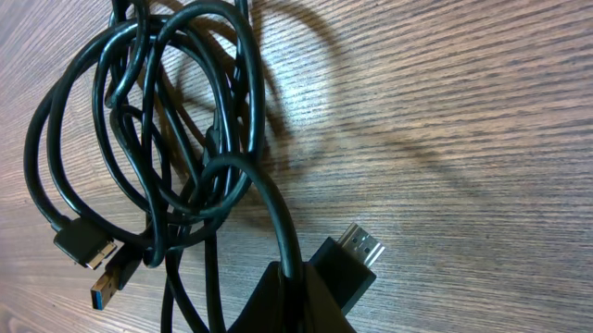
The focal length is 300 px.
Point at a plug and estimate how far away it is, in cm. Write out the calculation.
Location: (81, 240)
Endpoints: (66, 226), (104, 258)
Apparent span = √((104 - 66)² + (258 - 226)²) = 50 px
Physical span ≈ 2.3 cm
Distance from the camera = focal length · physical span / apparent span = 300 · 2.3 / 50 = 13.8 cm
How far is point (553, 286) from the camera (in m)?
0.108
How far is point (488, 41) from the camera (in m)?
0.097
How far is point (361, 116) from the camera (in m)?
0.124
